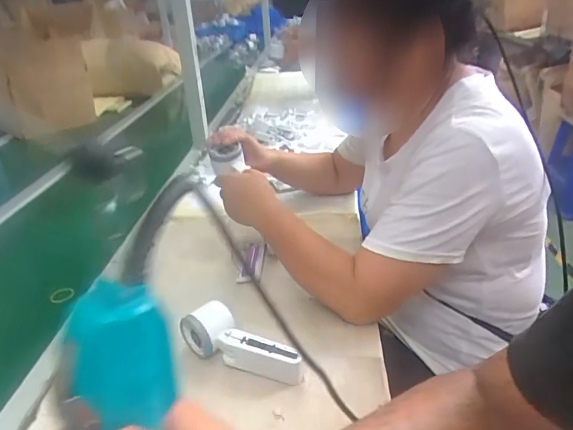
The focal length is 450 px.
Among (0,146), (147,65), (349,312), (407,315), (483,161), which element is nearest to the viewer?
(483,161)

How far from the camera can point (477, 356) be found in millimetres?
716

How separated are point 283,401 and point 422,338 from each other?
31.1cm

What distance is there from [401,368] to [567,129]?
2.148 meters

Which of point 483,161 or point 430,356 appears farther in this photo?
point 430,356

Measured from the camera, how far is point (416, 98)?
28.67 inches

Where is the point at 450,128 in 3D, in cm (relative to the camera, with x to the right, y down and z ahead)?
(20.8, -11.0, 57.1)

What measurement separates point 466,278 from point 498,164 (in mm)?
192

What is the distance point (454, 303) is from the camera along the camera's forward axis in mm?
703

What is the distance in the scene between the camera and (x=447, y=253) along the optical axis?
579 mm

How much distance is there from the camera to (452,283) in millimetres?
679

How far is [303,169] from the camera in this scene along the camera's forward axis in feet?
3.102

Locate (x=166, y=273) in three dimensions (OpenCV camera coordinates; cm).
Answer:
(-20.3, 9.8, 75.8)

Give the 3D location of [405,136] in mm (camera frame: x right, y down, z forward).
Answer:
(213, -141, 805)

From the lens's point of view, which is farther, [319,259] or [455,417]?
[319,259]

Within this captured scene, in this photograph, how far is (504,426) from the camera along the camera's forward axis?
35.8 centimetres

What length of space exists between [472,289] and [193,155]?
0.905 meters

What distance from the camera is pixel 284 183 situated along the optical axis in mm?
987

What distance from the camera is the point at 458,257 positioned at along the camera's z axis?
59.2cm

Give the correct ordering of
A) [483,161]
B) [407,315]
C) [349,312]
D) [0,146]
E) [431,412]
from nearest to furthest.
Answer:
[431,412] → [483,161] → [349,312] → [407,315] → [0,146]

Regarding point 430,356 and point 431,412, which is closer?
point 431,412

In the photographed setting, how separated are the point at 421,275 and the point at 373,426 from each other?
29.0cm

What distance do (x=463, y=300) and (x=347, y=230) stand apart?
0.266 meters
